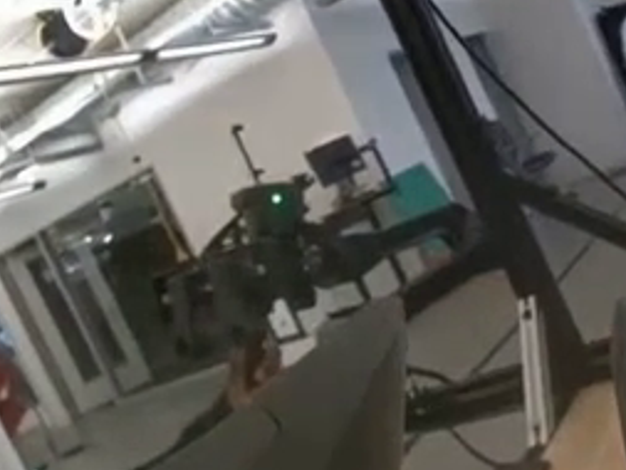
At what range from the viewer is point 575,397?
30.71 inches

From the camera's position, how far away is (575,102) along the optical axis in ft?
17.386

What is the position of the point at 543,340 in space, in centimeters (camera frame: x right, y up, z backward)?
(23.0, -10.5, -77.8)

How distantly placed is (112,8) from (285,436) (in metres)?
5.578

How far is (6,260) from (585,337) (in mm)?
5377

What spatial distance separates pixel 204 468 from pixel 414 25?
744 millimetres

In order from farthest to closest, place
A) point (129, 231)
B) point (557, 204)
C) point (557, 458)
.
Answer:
point (129, 231) → point (557, 204) → point (557, 458)

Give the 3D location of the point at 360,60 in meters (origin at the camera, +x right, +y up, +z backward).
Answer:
(0.341, 1.212, -5.528)

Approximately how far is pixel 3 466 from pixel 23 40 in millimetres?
3290

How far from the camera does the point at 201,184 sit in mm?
5678

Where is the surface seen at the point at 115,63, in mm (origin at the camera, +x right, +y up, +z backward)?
(-1252, 1123, -5405)

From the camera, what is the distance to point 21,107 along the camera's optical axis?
5669mm

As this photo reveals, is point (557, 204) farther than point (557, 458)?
Yes

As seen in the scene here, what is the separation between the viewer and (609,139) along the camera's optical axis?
5259 millimetres

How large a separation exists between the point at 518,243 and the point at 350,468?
2.455 feet

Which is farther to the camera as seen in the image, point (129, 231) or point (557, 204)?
point (129, 231)

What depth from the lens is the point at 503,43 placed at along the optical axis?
5.396 m

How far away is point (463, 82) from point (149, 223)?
16.563 ft

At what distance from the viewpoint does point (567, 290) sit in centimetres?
88.9

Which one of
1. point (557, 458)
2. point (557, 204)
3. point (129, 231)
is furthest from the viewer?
point (129, 231)

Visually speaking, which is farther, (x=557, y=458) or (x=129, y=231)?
(x=129, y=231)

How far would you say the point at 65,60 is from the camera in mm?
5301

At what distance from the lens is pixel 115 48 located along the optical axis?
5.423 metres
